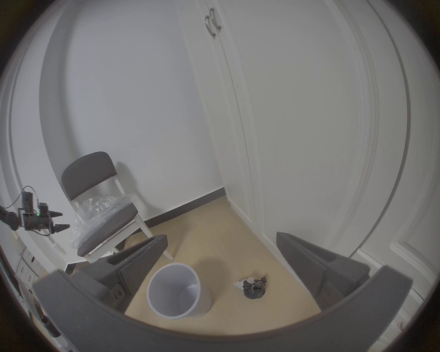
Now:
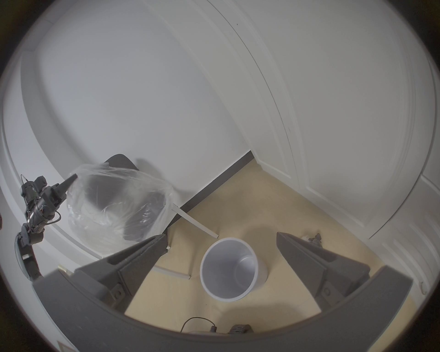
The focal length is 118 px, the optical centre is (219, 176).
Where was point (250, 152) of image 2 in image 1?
[223, 188]
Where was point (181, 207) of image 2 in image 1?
[145, 222]
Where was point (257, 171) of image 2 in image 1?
[225, 208]
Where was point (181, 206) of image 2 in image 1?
[145, 220]
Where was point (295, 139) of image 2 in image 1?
[258, 193]
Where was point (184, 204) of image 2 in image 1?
[148, 219]
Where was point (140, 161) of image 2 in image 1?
[120, 165]
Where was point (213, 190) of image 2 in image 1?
[180, 213]
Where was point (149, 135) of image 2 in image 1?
[137, 145]
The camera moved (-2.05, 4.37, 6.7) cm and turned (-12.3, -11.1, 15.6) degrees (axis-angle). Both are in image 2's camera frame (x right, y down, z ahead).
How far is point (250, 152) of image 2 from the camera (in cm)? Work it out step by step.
Same point in image 1: (223, 188)
Lens distortion: small
Without the rotation = (223, 188) rotated by (12.3, 11.1, -15.6) degrees = (246, 158)
Disparity in y = 158 - 152 = 6 px, too small to triangulate
Depth ≈ 104.7 cm
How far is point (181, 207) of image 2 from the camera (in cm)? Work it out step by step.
Same point in image 1: (145, 222)
Lens distortion: too large to triangulate
Depth ≈ 106.4 cm
